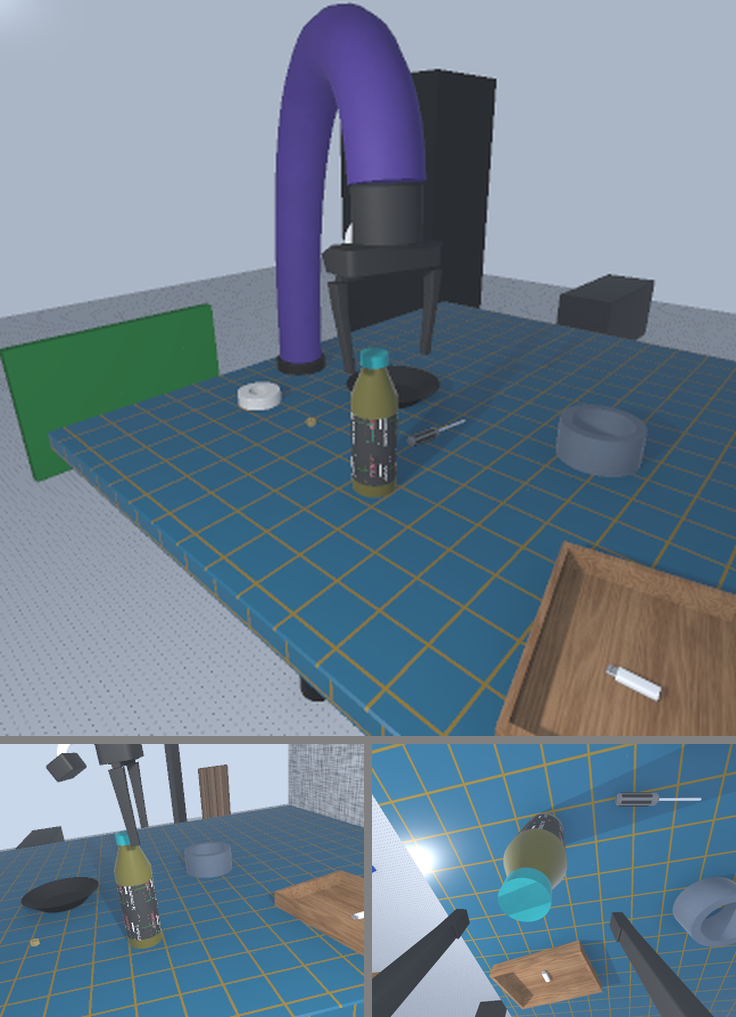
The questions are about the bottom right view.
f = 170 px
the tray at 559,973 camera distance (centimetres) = 39.1
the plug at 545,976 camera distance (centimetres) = 38.7
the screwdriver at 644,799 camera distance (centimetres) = 20.6
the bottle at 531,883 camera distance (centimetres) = 9.1
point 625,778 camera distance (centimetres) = 20.9
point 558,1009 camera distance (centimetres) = 47.2
